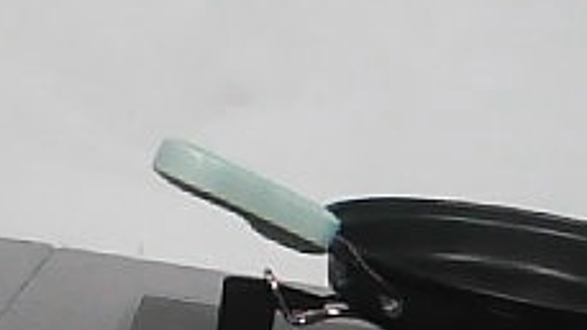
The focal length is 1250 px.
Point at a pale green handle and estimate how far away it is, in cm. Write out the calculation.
Pixel: (288, 216)
Edges: (157, 152), (331, 239)
Span in the image = sqrt((331 - 157)^2 + (239 - 152)^2) = 195 px
Physical span: about 6.2 cm
Distance from the camera = focal length * physical span / span in the image = 1250 * 6.2 / 195 = 39.7 cm
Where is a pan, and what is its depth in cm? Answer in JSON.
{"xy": [457, 300], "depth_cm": 39.3}
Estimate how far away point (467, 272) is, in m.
0.52
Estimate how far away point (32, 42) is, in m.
0.70
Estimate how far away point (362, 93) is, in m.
0.72
